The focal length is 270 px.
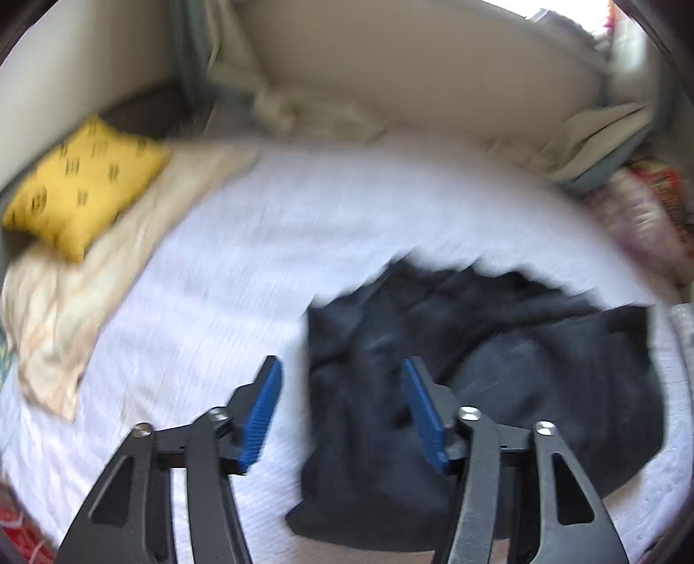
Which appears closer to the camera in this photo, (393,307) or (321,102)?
(393,307)

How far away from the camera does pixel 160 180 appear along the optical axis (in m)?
0.448

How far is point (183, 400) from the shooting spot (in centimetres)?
21.5

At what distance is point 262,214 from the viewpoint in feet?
1.406

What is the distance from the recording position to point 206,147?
0.528 metres

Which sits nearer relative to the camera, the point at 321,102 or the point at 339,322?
the point at 339,322

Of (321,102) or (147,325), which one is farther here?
(321,102)

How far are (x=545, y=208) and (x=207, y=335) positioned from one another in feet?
2.434

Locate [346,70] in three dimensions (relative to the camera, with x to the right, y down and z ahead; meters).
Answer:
(0.001, -0.691, 0.696)

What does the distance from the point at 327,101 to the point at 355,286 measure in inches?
25.74

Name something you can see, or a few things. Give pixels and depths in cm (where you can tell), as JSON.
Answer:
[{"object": "white bedspread", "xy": [281, 223], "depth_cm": 41.6}, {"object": "cream pillow", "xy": [82, 293]}, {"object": "dark navy garment", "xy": [481, 368]}, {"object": "beige headboard", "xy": [414, 72], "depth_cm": 66.2}, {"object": "yellow patterned cushion", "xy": [82, 187]}]

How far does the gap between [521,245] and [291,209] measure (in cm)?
41.0

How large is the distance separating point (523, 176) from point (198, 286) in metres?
0.838

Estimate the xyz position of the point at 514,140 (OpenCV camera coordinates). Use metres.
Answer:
(0.586, -0.500, 0.733)

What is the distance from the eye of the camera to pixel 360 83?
0.726 meters

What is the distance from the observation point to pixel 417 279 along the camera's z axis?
29.8cm

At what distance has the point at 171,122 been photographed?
655 millimetres

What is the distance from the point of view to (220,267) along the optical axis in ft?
1.124
